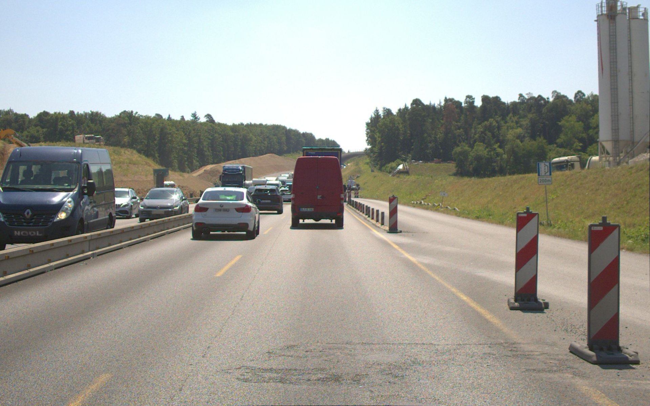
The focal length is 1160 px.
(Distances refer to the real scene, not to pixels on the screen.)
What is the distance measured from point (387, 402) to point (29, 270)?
11310 mm

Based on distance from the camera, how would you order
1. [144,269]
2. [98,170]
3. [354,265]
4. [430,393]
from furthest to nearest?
[98,170]
[354,265]
[144,269]
[430,393]

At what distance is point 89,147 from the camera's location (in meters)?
28.2

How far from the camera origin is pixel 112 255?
81.5 ft

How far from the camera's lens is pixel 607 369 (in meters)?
9.87

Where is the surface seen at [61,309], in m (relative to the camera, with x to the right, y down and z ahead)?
(-3.21, 1.35, 14.25)

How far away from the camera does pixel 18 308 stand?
14255mm

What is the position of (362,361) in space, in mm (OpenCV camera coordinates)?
(346, 1418, 10151)

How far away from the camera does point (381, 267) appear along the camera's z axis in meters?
22.0

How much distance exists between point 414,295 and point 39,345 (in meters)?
6.74

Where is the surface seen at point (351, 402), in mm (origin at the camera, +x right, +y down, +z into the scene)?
(201, 1430, 8182)

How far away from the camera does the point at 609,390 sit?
8.85m

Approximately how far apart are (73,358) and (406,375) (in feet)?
9.85

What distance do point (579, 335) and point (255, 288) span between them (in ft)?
20.9

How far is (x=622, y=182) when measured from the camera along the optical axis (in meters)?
53.1

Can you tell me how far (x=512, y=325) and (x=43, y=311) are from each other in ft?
18.2

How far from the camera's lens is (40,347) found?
1083cm

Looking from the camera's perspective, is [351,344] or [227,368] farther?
[351,344]

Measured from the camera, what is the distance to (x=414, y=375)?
9452 mm

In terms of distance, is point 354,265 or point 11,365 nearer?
point 11,365

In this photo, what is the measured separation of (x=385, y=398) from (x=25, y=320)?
5.96 meters

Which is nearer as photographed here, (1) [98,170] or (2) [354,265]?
(2) [354,265]

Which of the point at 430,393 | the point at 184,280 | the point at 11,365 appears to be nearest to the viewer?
the point at 430,393
